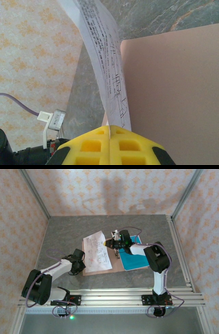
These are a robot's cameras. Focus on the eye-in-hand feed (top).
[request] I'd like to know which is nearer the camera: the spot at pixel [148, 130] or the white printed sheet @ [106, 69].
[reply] white printed sheet @ [106, 69]
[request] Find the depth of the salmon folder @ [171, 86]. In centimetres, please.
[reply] 16.4
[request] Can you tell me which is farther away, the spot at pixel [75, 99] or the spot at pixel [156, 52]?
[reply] spot at pixel [75, 99]
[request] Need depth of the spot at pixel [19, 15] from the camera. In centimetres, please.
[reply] 48.9
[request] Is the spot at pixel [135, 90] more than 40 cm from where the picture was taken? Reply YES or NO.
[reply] NO
